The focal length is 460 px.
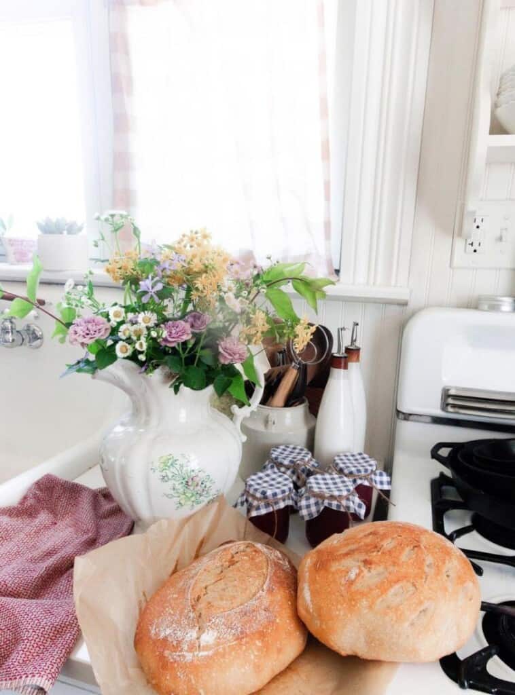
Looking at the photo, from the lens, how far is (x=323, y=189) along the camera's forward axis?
995 mm

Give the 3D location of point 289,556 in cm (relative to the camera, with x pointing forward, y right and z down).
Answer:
(60, 4, 27)

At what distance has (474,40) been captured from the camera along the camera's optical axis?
31.1 inches

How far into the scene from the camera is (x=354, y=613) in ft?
1.37

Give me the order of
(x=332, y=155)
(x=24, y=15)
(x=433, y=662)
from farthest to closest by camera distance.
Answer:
1. (x=24, y=15)
2. (x=332, y=155)
3. (x=433, y=662)

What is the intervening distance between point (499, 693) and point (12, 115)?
5.49 feet

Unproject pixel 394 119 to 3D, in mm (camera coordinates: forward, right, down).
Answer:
(839, 247, -413)

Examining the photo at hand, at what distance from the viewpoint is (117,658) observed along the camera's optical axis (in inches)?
17.0

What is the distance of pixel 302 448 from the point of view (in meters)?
0.75

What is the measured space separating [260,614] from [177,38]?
1133 millimetres

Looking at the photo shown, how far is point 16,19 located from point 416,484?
5.05 feet

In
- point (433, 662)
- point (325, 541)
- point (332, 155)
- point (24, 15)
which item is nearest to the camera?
point (433, 662)

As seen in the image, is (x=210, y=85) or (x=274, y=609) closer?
(x=274, y=609)

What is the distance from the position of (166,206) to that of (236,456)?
2.33ft

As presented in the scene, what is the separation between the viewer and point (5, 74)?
1.36 m

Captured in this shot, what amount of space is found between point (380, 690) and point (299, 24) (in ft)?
3.58

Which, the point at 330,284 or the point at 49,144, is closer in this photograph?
the point at 330,284

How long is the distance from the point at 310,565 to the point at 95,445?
1.78 feet

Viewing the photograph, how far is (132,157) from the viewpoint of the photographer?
3.76 feet

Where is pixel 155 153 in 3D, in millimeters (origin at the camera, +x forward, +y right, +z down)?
(1123, -246, -469)

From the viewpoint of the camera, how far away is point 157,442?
0.60m

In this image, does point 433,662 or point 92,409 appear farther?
point 92,409

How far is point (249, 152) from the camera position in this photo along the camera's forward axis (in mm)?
1005
